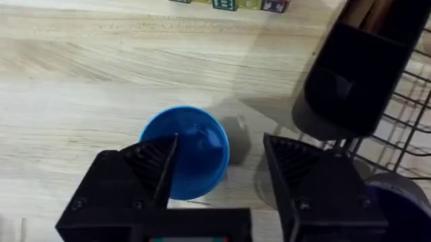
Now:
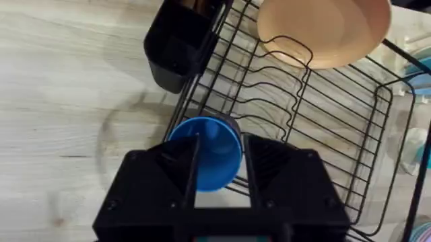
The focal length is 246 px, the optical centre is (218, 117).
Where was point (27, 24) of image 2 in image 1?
[160, 59]
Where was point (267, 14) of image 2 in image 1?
out of view
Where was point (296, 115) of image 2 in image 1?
out of view
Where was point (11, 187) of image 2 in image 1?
hidden
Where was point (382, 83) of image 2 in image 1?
out of view
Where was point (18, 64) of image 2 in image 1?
[150, 101]
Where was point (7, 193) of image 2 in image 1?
hidden
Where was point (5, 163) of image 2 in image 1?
hidden
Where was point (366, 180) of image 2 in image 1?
out of view
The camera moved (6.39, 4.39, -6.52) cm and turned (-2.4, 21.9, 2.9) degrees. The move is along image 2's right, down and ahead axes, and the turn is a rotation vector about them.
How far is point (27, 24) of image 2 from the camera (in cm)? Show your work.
In image 1: (160, 59)
Lens distortion: small
With the camera's turn undone = (160, 59) rotated by (2.4, -21.9, -2.9) degrees = (39, 42)
Shift in y = 42 - 24 = 18 px
Pixels from centre = 42 - 117 = -75 px
Depth = (focal length * move down - pixels from centre * move ahead) / shift = (246 * 4.39 - (-75) * (-6.52)) / 18 = (1079.94 - 489) / 18 = 590.94 / 18 = 32.8 cm
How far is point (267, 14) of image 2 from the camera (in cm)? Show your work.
In image 1: out of view, so can't triangulate
Depth by eye ≈ 36.6 cm
